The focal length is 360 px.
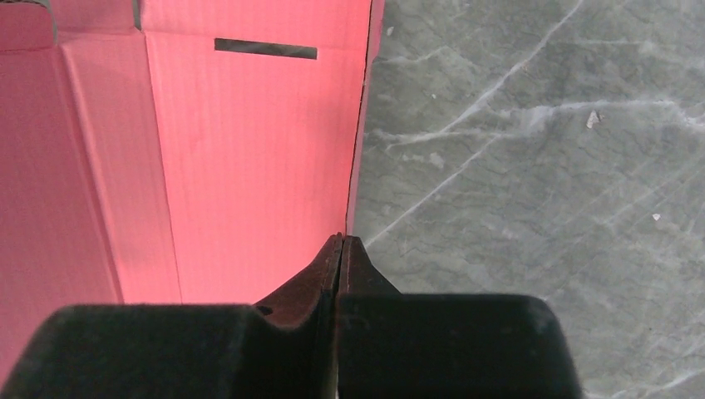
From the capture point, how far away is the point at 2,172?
14.1 cm

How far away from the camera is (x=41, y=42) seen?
0.438ft

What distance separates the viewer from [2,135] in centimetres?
13.8

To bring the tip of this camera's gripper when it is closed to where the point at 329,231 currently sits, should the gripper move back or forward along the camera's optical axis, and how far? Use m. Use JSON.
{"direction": "forward", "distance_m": 0.025}

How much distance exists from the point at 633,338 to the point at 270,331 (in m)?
0.276

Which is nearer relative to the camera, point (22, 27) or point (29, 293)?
point (22, 27)

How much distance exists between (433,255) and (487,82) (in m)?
0.089

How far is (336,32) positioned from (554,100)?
11.2cm

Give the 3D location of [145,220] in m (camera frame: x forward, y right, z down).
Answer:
(0.164, -0.098, 0.010)

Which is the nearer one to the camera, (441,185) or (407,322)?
(407,322)

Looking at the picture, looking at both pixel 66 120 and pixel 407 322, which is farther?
pixel 66 120

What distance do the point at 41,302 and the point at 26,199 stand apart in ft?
0.157

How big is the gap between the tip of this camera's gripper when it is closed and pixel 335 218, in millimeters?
25

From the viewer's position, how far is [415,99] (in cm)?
16.6

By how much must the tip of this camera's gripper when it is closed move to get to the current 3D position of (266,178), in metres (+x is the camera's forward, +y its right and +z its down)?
(0.013, -0.036, -0.027)

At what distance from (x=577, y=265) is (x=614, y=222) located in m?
0.032

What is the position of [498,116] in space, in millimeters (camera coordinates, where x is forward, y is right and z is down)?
(175, 68, -39)

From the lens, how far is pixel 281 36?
147mm

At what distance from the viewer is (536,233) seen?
196 mm

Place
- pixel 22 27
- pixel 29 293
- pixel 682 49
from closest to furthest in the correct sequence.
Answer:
1. pixel 22 27
2. pixel 29 293
3. pixel 682 49

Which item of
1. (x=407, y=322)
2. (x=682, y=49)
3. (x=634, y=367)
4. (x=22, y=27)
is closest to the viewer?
(x=407, y=322)

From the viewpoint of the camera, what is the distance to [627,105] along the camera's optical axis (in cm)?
18.6

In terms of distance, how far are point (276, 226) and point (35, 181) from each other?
0.324ft

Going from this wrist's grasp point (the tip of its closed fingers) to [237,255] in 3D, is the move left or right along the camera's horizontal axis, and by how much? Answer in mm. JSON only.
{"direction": "left", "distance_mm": 53}

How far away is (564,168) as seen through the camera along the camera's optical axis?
0.189 metres

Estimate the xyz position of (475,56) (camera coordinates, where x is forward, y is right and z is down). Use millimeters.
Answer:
(166, 54, -65)

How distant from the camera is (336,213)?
0.171 meters
